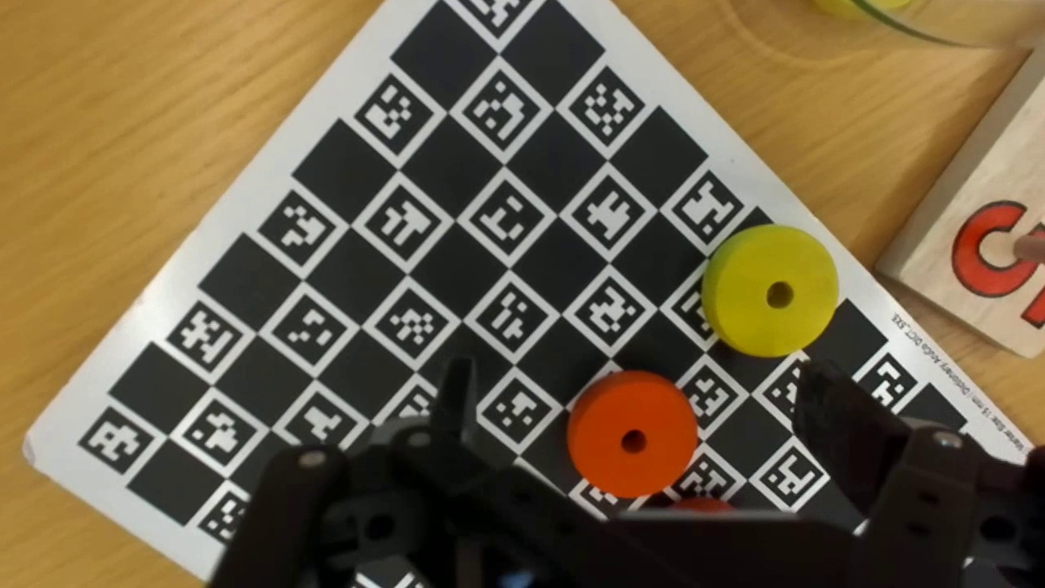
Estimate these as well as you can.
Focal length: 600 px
- how far away is the orange disc-shaped block seen at x=633, y=419 from the camera in this shot
- 16.7 cm
- is the orange disc-shaped block seen at x=633, y=419 thinner than 8 cm across
True or false?
- true
- How far is the checkered board seen at x=495, y=193 from me, looking through this camera?
- 16.2 cm
- What's the minimum gripper opening that fits around the yellow block seen at x=771, y=278?
- 3.7 cm
